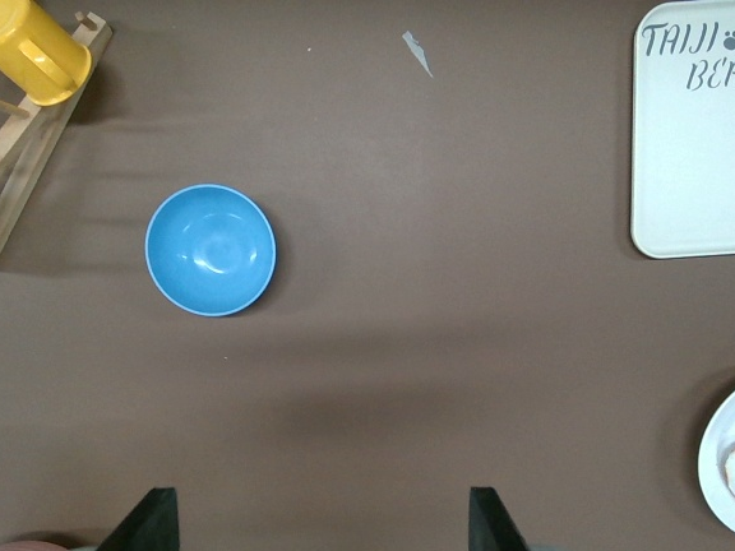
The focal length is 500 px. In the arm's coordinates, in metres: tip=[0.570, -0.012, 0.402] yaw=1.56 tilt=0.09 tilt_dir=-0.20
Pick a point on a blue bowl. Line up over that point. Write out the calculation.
Blue bowl: at (208, 239)
Where the gripper would land: (353, 303)
Error right in the picture ≈ -0.156 m
Error up in the picture ≈ 0.076 m
Picture right, in the arm's axes = (cos(yaw), sin(yaw)) = (cos(1.56), sin(1.56)) = (0.011, 1.000)
Picture up, in the arm's axes = (-sin(yaw), cos(yaw)) = (-1.000, 0.011)
Move = error right × picture right + error up × picture up = -0.156 × (0.011, 1.000) + 0.076 × (-1.000, 0.011) = (-0.078, -0.155) m
Target = tip + move = (0.570, -0.012) + (-0.078, -0.155) = (0.492, -0.167) m
Distance to move = √((-0.078)² + (-0.155)²) = 0.174 m
Lined up before moving (within 0.02 m)? 0.174 ≥ 0.02, so no
